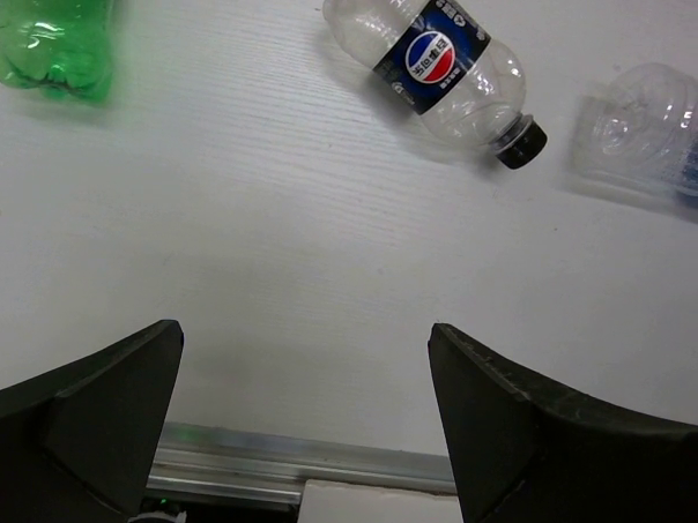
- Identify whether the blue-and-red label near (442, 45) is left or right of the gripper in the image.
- That's right.
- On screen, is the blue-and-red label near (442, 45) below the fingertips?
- No.
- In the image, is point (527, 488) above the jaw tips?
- No.
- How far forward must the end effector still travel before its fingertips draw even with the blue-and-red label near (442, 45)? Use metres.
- About 0.174 metres.
